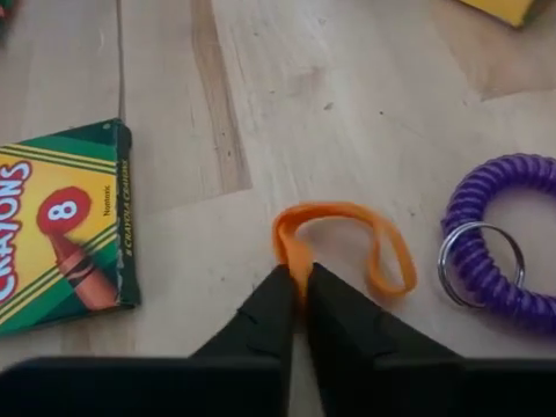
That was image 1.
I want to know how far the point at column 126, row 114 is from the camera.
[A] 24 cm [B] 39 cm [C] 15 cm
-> [C] 15 cm
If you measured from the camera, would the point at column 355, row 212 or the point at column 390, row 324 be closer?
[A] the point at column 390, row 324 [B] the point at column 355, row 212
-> [A] the point at column 390, row 324
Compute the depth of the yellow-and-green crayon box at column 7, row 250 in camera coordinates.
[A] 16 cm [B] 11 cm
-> [B] 11 cm
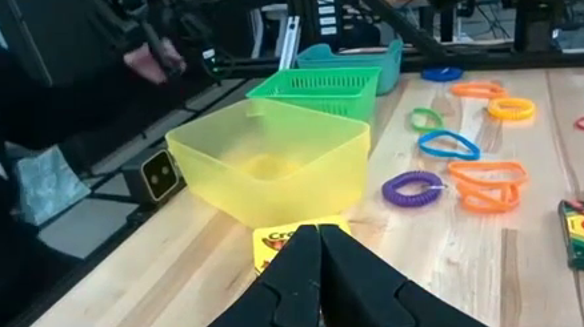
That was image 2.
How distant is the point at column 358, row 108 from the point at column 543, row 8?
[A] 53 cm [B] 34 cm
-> [B] 34 cm
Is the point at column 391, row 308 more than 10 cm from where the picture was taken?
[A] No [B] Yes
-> [A] No
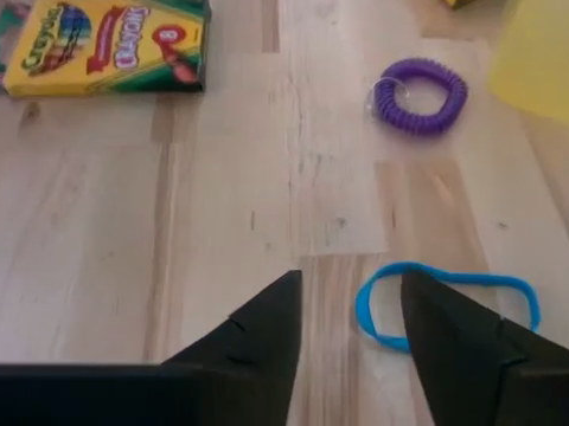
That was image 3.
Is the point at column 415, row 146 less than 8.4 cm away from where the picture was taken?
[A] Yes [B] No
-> [B] No
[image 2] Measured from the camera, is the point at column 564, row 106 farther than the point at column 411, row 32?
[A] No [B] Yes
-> [A] No
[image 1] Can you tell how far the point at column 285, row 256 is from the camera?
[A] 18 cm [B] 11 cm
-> [B] 11 cm
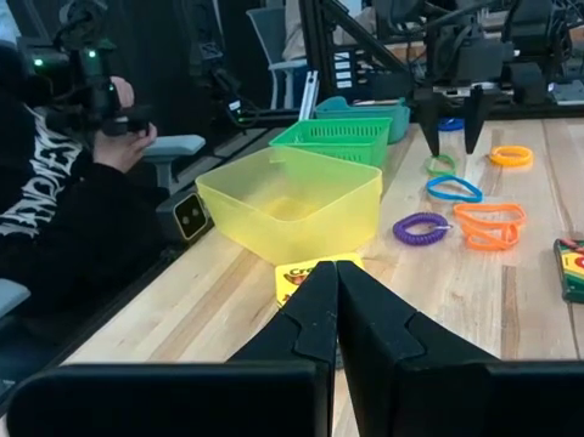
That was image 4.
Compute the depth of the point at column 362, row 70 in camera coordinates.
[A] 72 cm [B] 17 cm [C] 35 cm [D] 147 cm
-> [A] 72 cm
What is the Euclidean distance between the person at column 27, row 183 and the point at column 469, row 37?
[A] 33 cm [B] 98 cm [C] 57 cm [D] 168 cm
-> [C] 57 cm
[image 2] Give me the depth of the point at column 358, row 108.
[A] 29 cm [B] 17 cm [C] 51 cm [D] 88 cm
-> [C] 51 cm
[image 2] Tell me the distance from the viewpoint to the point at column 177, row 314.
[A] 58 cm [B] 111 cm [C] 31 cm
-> [C] 31 cm
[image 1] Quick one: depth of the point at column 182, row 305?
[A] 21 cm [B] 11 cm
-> [B] 11 cm
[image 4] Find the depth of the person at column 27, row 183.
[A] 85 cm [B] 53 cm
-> [B] 53 cm
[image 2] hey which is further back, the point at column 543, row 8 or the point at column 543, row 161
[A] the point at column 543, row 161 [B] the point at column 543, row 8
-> [B] the point at column 543, row 8
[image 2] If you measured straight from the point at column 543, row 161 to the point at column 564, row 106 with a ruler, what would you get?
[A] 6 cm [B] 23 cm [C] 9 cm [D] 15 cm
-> [D] 15 cm
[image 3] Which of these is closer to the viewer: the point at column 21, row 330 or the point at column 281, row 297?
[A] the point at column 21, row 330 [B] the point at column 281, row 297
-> [B] the point at column 281, row 297
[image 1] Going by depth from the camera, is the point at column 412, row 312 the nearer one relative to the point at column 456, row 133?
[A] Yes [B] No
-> [A] Yes
